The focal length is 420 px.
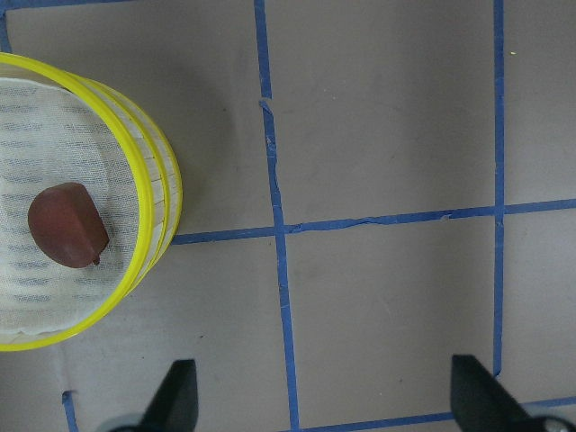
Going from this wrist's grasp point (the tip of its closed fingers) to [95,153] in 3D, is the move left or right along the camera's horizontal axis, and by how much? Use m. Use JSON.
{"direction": "left", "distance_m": 0.162}

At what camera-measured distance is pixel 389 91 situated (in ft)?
1.371

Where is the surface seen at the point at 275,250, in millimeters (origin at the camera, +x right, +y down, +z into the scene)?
(-15, 36, 440)

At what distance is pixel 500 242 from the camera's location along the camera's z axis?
0.452 meters

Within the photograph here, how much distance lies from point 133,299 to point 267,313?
14.2cm

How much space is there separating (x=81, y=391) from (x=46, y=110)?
307mm

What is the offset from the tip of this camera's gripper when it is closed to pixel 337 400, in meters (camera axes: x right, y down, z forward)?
(0.042, 0.151, 0.314)

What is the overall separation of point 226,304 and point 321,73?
0.845ft

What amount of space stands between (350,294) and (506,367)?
20.5cm

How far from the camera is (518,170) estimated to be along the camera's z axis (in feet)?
1.442

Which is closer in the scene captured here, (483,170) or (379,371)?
(483,170)

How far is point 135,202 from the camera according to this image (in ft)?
1.078

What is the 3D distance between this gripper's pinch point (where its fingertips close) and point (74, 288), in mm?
267

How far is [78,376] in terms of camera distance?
453 millimetres

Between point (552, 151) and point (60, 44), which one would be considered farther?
point (552, 151)

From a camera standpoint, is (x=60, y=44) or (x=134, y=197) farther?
(x=60, y=44)

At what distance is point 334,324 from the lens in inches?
18.03

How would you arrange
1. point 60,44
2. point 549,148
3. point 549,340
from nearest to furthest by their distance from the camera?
point 60,44
point 549,148
point 549,340

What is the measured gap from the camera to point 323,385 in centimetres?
47.0

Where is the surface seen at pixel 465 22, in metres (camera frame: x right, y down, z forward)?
(0.173, -0.191, 0.410)

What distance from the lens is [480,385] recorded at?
123 millimetres

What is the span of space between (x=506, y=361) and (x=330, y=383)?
0.203 m

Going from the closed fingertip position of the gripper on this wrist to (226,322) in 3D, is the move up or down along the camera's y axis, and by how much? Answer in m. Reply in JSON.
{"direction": "down", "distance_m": 0.057}

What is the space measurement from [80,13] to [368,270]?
379 millimetres

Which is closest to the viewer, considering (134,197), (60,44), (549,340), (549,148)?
(134,197)

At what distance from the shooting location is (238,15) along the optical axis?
0.398 meters

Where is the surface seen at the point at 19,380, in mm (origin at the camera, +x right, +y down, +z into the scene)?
(-293, 178, 450)
